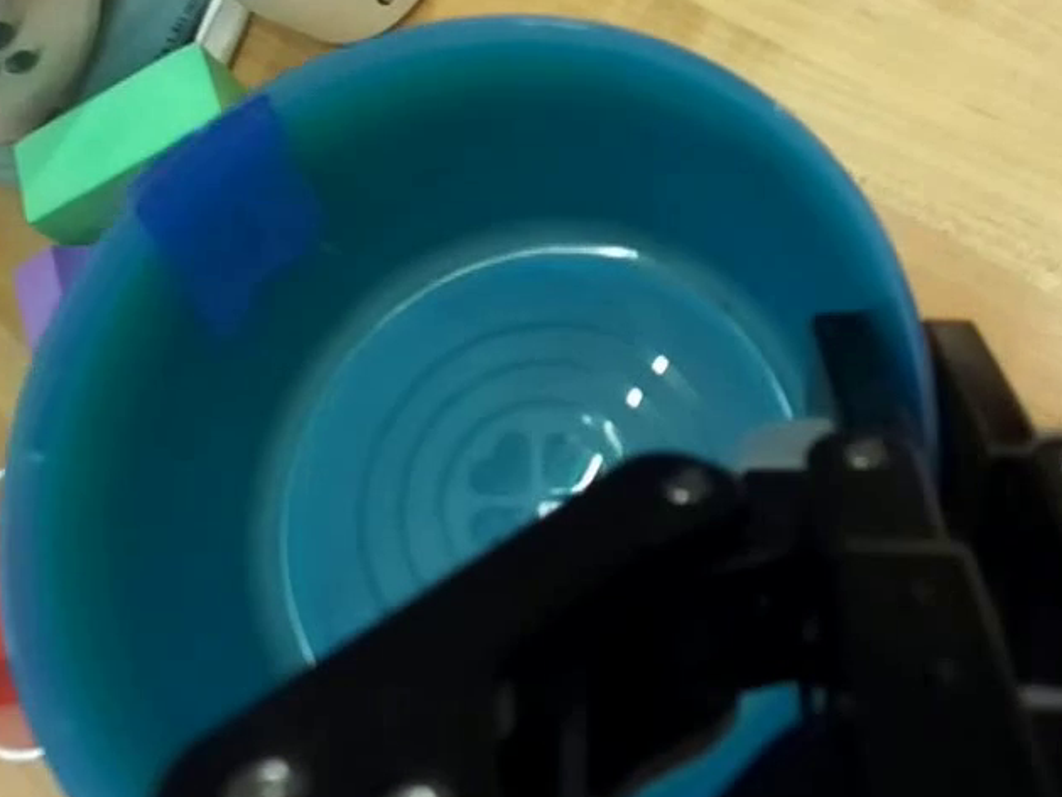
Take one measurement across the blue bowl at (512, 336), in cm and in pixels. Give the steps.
Real size: about 12.8 cm
Edge pixels: (1, 591), (824, 150)
Size in the image = sqrt((824 - 1)^2 + (591 - 150)^2) = 934 px
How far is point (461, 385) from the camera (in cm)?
21.1
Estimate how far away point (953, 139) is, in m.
0.345
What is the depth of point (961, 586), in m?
0.097
